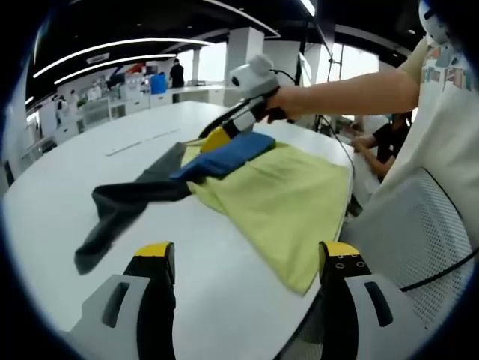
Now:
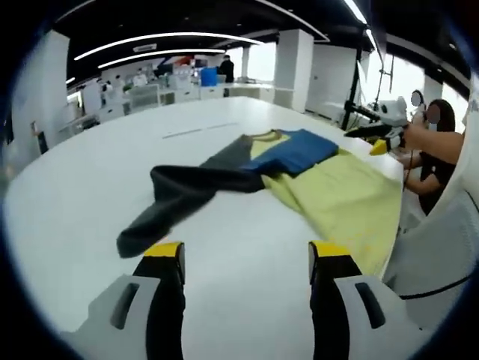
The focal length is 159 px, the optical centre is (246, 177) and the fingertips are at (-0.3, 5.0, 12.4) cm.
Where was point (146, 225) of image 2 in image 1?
[92, 242]
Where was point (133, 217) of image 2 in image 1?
[84, 237]
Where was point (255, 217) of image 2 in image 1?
[181, 224]
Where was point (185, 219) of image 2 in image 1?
[123, 233]
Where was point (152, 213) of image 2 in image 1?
[96, 231]
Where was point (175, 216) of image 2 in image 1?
[114, 232]
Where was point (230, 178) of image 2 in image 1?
[158, 189]
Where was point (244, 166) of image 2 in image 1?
[171, 175]
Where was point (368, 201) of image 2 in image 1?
[306, 192]
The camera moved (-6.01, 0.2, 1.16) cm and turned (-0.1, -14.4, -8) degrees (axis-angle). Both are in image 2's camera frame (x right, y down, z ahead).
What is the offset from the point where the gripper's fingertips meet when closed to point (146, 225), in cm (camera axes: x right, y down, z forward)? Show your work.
Match in image 1: (92, 242)
Lens distortion: too large to triangulate
Depth by eye ≈ 16.8 cm
Right of the camera ≈ -12.8 cm
Down from the camera ≈ 6.1 cm
Offset = (right, down, depth) − fingertips = (-12.8, 6.1, 16.8) − (-0.3, 5.0, 12.4) = (-12.5, 1.1, 4.4) cm
Between the fingers? no
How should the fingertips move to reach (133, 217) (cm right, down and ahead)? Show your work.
Match in image 1: (84, 237)
Lens distortion: too large to triangulate
Depth by eye ≈ 18.8 cm
Right of the camera ≈ -16.8 cm
Down from the camera ≈ 6.0 cm
Offset = (right, down, depth) − fingertips = (-16.8, 6.0, 18.8) − (-0.3, 5.0, 12.4) = (-16.5, 1.0, 6.4) cm
Between the fingers? no
